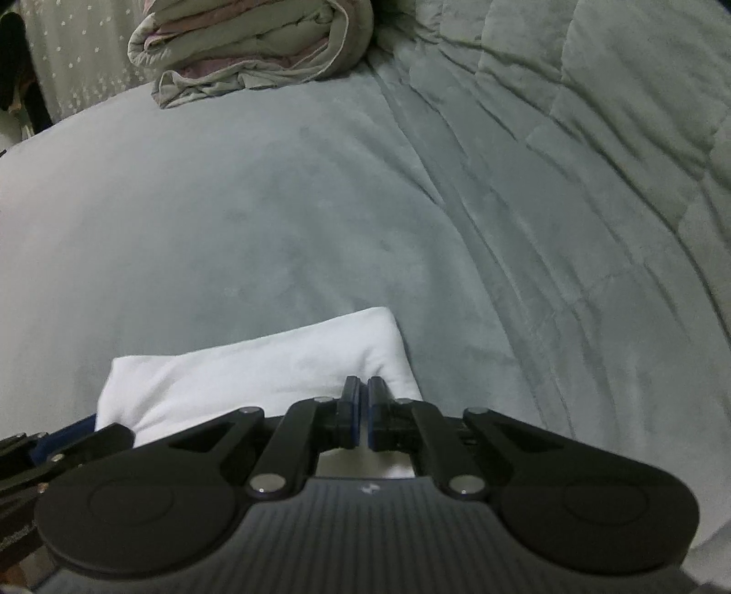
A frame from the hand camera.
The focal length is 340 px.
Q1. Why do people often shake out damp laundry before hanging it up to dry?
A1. Shaking it out loosens creases and helps it dry with fewer wrinkles.

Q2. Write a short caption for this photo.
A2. A black robot gripper reaches over a bed with grey-green bedding.

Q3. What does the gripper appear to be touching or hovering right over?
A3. A piece of white cloth

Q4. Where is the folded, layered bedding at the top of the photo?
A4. On the bed, near its far edge

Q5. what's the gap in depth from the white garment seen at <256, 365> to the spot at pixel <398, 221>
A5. 0.070 meters

